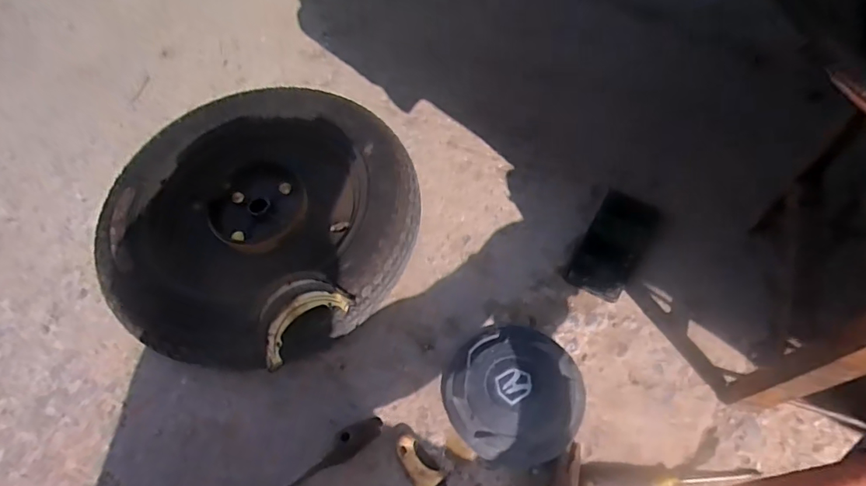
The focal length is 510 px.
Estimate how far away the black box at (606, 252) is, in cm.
71.2
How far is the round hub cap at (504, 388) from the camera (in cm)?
61.3
